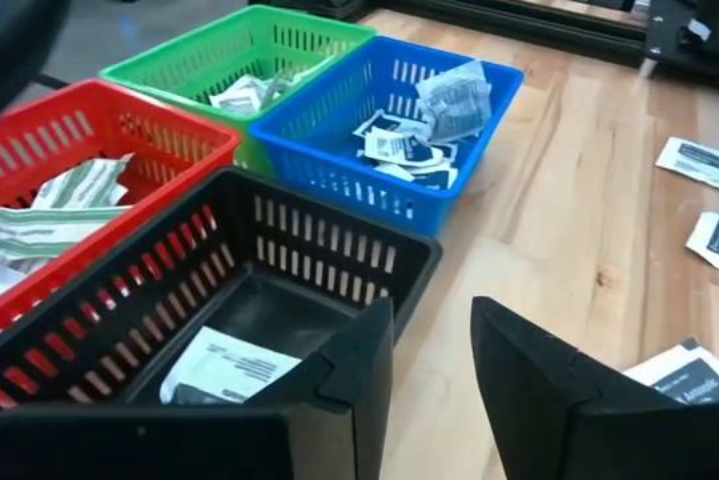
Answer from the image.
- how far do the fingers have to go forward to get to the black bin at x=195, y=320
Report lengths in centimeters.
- About 7.8 centimeters
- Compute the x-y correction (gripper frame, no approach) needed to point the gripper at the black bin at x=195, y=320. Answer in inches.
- 4.1 inches to the left, then 1.8 inches down
